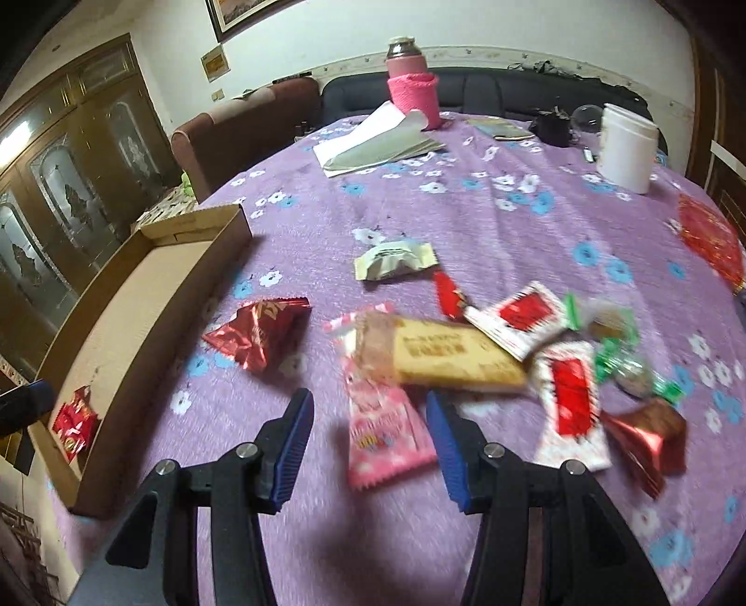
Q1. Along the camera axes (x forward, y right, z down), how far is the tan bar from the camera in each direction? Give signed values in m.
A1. (0.127, 0.037, 0.016)

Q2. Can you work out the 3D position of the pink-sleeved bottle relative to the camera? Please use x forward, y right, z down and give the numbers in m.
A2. (0.350, 0.071, -0.379)

